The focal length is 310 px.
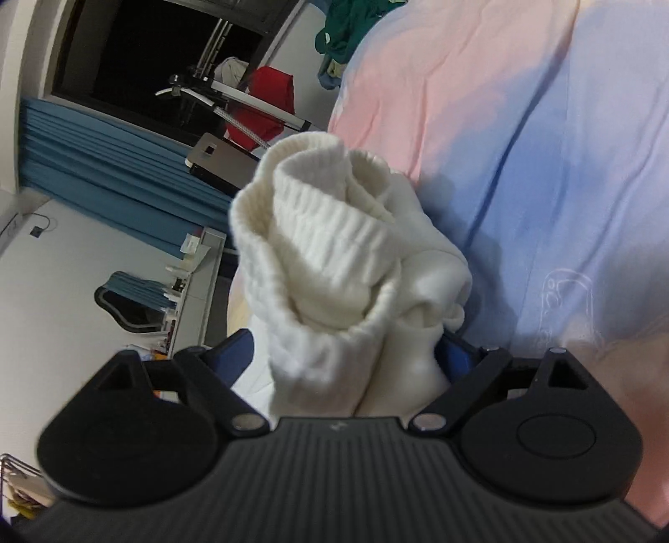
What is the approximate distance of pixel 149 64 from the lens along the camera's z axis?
5.297 feet

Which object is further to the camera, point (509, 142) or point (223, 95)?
point (223, 95)

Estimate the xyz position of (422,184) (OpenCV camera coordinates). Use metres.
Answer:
(0.073, -0.072, 0.267)

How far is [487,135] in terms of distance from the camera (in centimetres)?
21.4

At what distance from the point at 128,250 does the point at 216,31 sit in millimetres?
1848

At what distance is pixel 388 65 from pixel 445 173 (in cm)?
25.6

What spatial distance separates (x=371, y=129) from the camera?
39.0 cm

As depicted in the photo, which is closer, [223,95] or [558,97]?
[558,97]

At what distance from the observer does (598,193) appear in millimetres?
130

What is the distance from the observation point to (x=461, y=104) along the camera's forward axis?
0.25 meters

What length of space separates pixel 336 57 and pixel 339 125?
92.8 centimetres

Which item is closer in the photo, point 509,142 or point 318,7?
point 509,142

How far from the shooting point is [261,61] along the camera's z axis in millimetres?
1532

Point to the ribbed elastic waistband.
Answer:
(330, 250)

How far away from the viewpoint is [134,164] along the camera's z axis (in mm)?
1825

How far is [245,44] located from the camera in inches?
65.32

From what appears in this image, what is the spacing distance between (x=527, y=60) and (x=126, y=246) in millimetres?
2816

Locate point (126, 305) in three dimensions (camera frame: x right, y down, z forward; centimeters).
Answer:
(-159.0, 30.1, 189.0)
